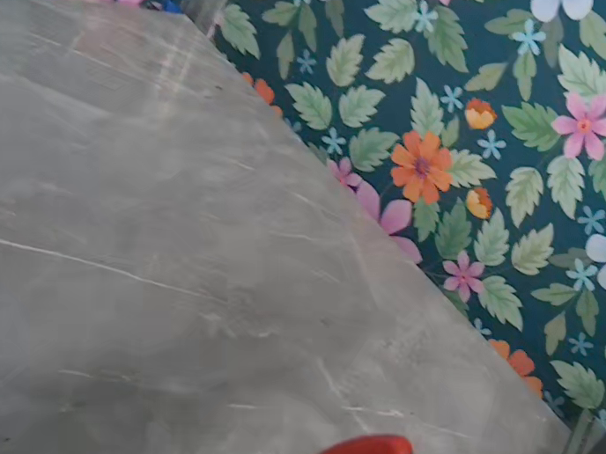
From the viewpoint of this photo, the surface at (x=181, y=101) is 712 mm away.
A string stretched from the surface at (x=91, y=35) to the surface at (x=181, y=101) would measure 103 mm.
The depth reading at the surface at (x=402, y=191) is 789 mm.
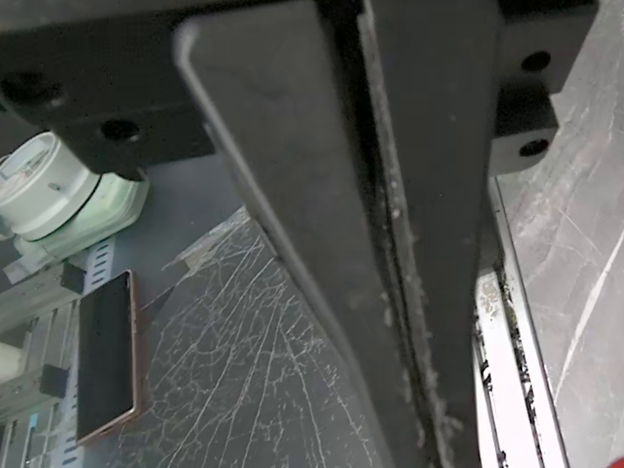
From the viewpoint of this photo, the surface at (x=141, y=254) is 739 mm away.
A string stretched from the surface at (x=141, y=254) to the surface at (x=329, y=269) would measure 683 mm.
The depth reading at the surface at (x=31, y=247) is 789 mm.
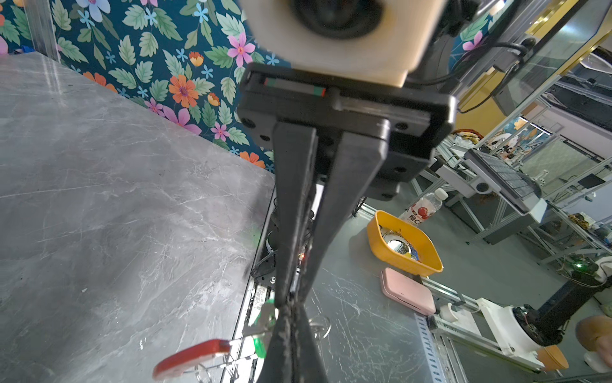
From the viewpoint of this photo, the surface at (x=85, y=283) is 318 mm away.
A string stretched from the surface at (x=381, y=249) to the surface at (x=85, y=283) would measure 645 mm.
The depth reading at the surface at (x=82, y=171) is 418 mm.
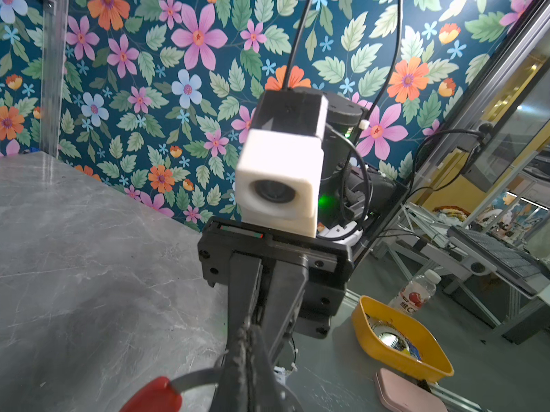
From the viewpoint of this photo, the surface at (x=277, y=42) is 560 mm away.
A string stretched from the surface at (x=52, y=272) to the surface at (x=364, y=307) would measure 771 mm.
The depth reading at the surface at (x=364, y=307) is 717 mm.
